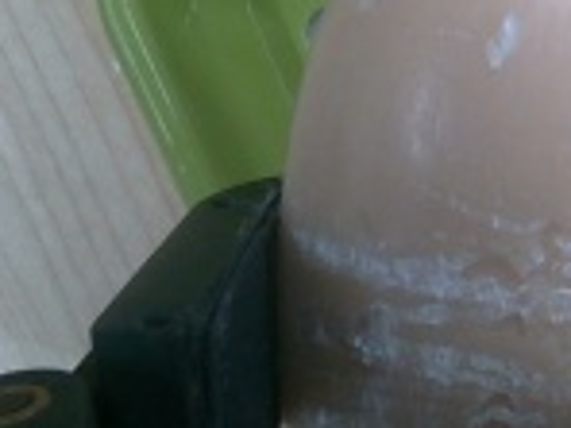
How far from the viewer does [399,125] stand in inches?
3.05

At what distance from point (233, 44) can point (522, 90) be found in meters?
0.089

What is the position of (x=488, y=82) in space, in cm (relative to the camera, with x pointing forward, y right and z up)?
(7.4, 1.8, 1.2)

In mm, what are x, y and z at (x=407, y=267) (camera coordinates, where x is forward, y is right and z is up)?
(78, 11, -5)

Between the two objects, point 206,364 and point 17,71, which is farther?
point 17,71

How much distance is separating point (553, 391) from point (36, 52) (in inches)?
4.99

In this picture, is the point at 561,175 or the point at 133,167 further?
the point at 133,167

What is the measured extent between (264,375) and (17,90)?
0.103 metres

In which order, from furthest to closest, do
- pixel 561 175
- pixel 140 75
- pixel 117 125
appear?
pixel 117 125 → pixel 140 75 → pixel 561 175

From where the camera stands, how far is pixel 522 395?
7.5cm

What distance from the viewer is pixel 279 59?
0.159 meters

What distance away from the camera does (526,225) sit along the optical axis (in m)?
0.073

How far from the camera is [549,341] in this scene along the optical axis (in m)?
0.073

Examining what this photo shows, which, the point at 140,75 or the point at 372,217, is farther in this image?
the point at 140,75

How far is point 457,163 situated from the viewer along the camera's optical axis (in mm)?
75

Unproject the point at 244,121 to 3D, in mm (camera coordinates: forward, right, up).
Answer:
(153, -6, 16)

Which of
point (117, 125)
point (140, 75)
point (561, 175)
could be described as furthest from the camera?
point (117, 125)

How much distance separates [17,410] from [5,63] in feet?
0.362

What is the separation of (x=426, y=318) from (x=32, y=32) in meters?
0.117

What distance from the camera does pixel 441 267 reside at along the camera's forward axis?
76 mm

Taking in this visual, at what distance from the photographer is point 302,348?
88mm

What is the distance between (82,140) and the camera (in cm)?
17.0
